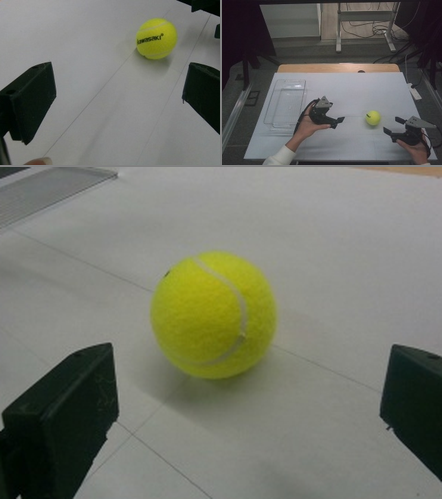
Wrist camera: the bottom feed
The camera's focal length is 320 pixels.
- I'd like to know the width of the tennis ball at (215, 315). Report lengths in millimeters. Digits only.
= 62
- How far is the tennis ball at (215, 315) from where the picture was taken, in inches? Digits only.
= 5.6
